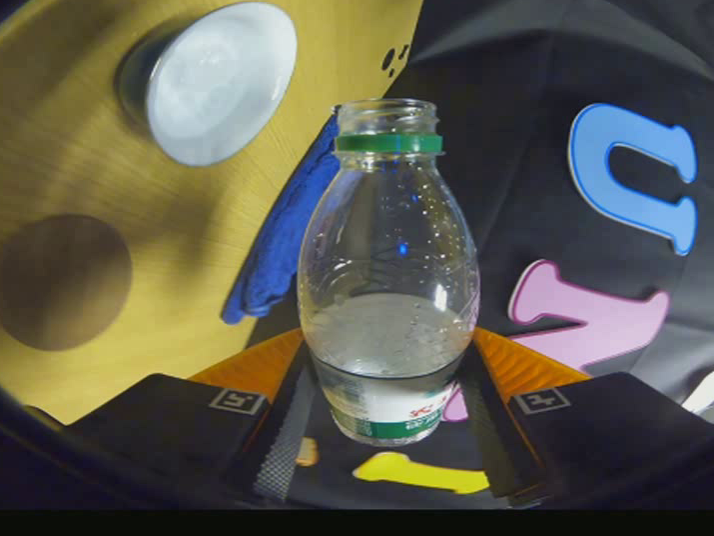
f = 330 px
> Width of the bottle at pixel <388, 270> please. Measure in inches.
Roughly 2.4in
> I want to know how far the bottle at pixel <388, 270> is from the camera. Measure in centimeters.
Roughly 9.6cm
